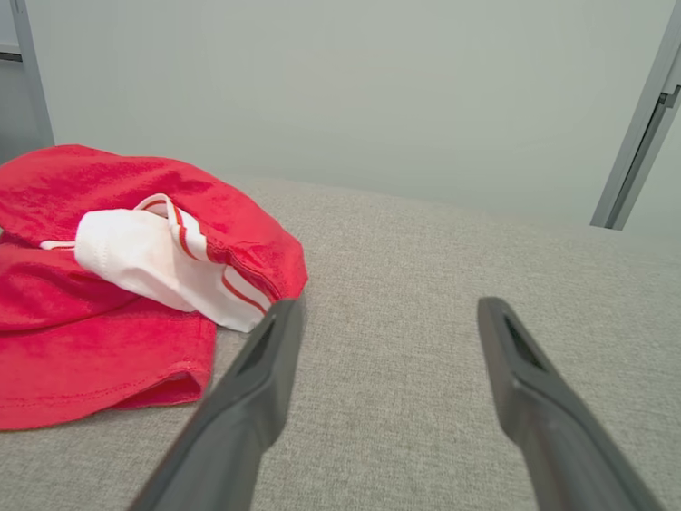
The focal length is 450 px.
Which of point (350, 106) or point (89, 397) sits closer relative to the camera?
point (89, 397)

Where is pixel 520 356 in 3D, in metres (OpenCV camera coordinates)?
(0.036, 0.020, 0.086)

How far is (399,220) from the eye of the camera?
1.261ft

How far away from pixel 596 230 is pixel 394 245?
0.662 ft

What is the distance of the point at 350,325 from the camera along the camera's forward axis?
0.264 m

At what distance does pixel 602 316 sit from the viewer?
0.911ft

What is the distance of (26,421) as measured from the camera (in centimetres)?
20.9

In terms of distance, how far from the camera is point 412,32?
22.43 inches

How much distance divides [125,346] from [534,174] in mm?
578

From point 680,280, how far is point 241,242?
1.097 feet

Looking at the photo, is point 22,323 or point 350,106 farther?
point 350,106

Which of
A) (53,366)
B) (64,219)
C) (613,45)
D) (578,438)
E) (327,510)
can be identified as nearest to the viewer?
(578,438)

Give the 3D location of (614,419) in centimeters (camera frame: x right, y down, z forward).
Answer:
(13.9, 8.4, 21.1)

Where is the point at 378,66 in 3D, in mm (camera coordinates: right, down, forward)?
(52, -257, 600)

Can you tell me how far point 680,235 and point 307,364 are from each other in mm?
685

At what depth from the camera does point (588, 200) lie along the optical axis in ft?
2.074

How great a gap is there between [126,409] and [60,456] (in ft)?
0.096

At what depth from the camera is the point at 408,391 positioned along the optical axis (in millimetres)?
224

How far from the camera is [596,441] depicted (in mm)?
65

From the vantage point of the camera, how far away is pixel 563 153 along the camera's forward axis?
608 millimetres

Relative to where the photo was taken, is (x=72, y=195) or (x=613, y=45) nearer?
(x=72, y=195)

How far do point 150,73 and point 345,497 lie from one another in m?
0.665

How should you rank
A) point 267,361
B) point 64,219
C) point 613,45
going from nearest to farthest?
point 267,361 < point 64,219 < point 613,45
